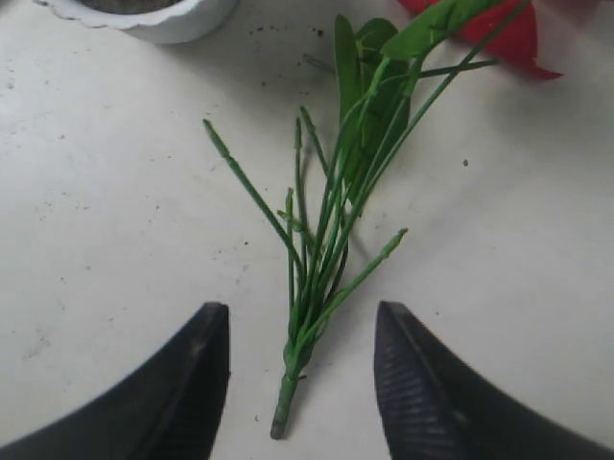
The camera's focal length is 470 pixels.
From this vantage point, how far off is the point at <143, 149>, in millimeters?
298
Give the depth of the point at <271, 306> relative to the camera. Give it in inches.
11.5
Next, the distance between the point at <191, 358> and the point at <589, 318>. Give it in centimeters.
27.8
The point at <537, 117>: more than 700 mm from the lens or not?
No
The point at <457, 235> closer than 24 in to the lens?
Yes
